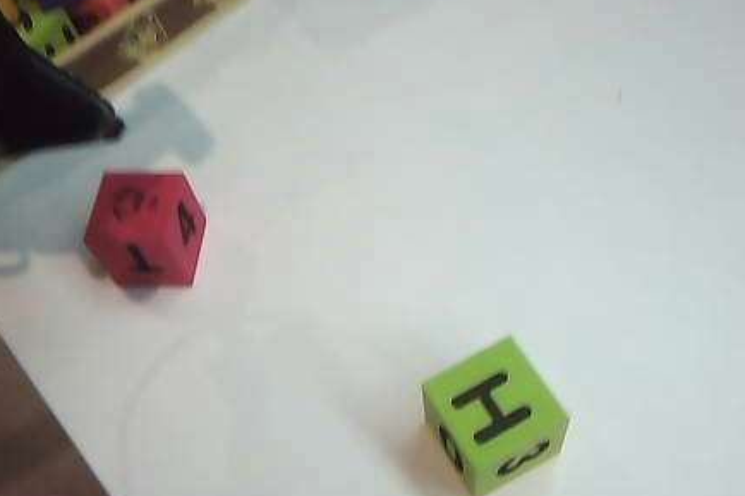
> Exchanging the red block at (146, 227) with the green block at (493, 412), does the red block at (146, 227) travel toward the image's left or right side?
Right.
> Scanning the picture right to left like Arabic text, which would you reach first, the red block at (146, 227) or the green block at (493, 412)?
The green block.
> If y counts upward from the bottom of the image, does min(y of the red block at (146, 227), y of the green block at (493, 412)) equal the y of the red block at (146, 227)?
No.
